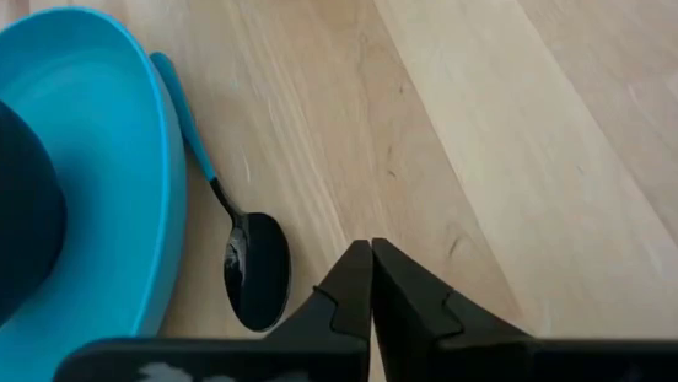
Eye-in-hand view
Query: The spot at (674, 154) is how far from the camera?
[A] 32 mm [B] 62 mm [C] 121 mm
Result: C
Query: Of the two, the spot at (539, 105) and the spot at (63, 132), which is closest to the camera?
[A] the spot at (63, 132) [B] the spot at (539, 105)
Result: B
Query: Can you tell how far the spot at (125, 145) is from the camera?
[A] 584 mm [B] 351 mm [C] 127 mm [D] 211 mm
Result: D
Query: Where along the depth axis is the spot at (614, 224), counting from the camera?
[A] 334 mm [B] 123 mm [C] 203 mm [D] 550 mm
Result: B
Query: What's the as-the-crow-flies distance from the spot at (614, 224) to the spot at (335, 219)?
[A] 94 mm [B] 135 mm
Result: A
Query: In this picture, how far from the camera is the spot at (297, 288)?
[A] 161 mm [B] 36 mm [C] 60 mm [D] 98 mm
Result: A
